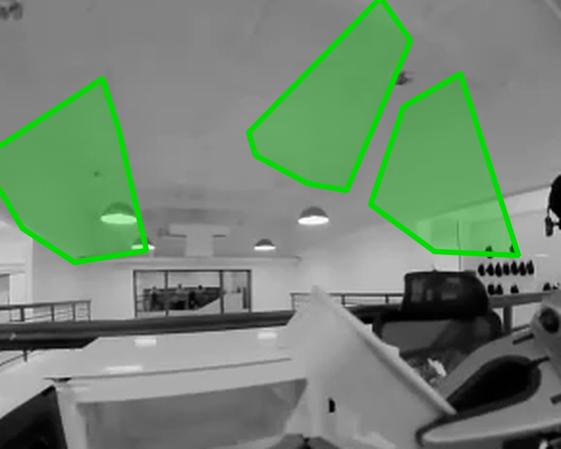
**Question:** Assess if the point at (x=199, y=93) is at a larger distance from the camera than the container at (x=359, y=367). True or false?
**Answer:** true

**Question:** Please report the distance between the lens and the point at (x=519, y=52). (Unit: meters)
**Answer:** 2.5 m

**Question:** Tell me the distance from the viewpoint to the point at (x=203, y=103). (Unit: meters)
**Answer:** 3.7 m

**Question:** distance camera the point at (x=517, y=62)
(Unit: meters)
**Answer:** 2.6 m

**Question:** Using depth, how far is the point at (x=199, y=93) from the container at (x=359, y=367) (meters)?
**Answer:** 3.9 m

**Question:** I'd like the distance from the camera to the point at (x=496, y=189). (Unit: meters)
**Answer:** 3.0 m

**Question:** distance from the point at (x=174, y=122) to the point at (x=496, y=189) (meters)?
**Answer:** 4.2 m

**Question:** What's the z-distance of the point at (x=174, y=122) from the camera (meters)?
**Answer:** 3.9 m

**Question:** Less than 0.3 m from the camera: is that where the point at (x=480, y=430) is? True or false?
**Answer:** true

